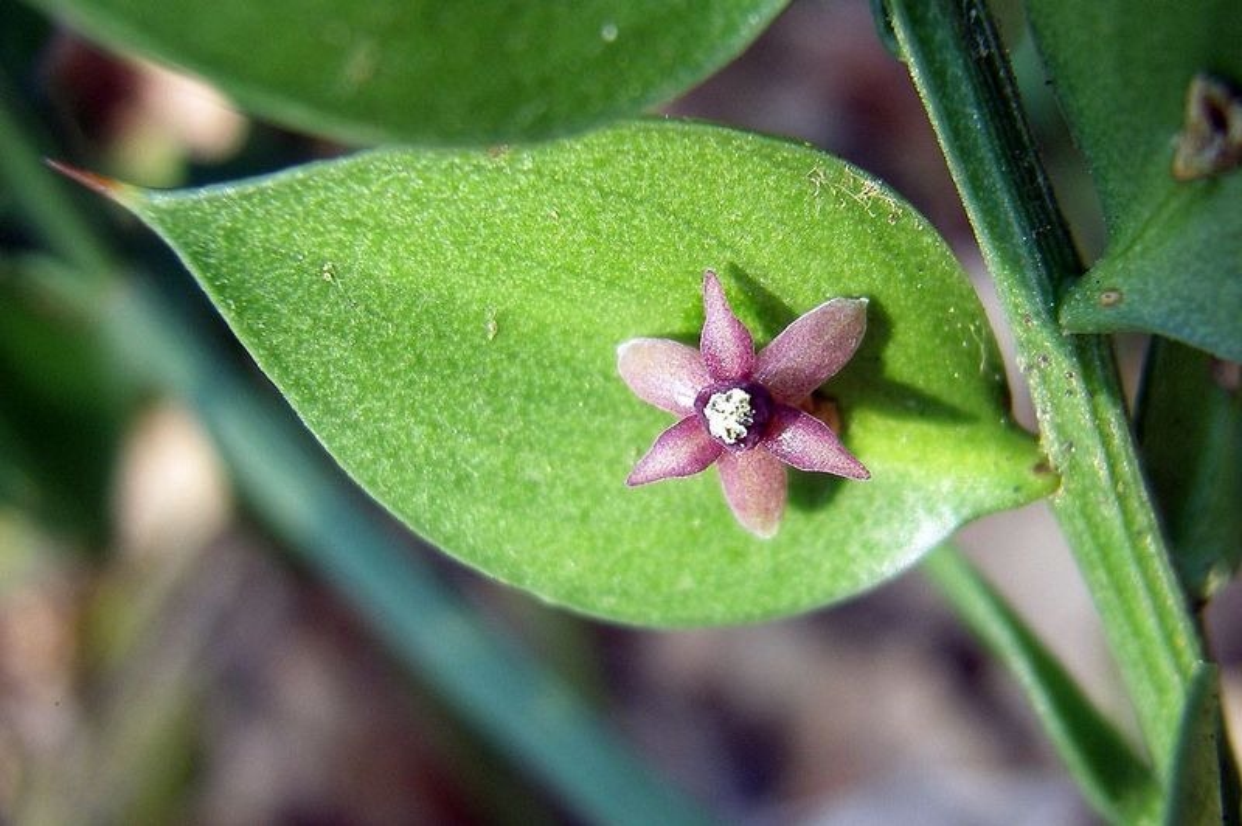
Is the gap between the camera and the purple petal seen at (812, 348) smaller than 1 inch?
No
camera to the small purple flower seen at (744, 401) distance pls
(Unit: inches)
2.0 inches, roughly.
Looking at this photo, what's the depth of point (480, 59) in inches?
1.7 inches from the camera.
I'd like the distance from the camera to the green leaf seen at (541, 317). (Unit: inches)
About 2.1 inches from the camera.
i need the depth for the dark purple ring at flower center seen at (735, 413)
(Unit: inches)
Looks like 2.0 inches.
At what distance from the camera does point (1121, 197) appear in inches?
Point (1121, 197) sits about 1.9 inches away.
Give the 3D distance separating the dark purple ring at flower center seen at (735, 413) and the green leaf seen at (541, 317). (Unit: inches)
It comes to 0.2 inches.
